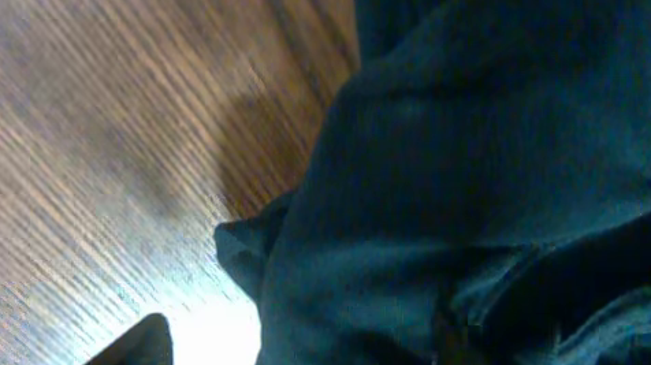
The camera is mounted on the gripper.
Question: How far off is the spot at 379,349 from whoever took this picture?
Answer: Around 9.4cm

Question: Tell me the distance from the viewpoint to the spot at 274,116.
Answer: Around 10.7cm

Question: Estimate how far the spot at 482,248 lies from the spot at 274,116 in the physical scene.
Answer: Around 5.5cm

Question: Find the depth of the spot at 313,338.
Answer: Around 9.1cm

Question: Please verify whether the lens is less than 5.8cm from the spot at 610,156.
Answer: No

